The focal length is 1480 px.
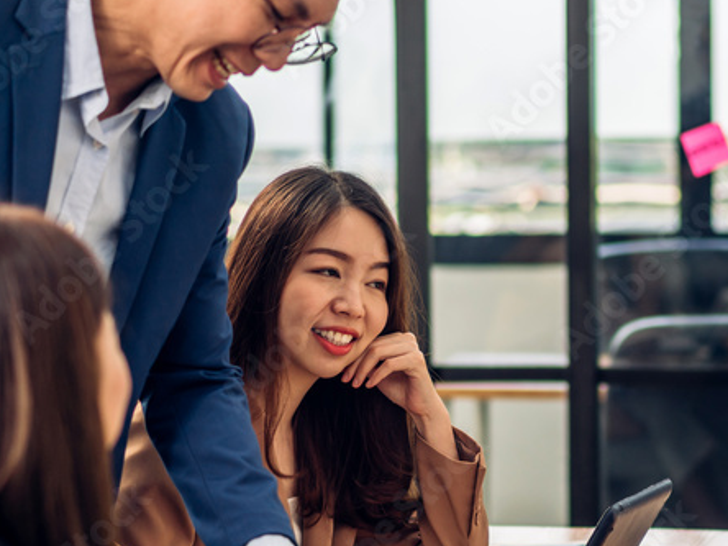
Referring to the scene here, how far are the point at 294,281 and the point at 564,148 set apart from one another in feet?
6.22

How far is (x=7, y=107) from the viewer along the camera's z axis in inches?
58.7

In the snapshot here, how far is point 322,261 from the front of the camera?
211cm

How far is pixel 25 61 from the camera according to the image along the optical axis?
148 centimetres

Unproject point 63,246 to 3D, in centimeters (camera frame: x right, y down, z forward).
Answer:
(-23, -2, 115)

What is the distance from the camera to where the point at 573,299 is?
387cm

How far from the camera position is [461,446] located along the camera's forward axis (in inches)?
81.1

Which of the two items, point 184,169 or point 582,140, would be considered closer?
point 184,169

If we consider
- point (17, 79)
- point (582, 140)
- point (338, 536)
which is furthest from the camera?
point (582, 140)

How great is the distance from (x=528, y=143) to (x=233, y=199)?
7.40 ft

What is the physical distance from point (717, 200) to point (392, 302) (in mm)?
1853

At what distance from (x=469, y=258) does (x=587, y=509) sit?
740mm

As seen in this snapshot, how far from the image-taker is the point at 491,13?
388 cm

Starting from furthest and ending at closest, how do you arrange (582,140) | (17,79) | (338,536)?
(582,140) → (338,536) → (17,79)

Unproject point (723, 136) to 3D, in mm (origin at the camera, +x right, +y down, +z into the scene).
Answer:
(935, -354, 3795)

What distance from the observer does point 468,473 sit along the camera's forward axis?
2018 mm

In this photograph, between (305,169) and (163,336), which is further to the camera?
(305,169)

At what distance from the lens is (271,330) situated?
211 cm

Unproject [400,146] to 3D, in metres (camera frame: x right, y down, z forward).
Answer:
(0.10, -0.33, 3.92)

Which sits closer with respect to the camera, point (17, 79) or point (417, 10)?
point (17, 79)

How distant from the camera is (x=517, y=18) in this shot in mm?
3871

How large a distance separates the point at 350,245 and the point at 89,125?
0.63 metres

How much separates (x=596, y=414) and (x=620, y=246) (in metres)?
0.45
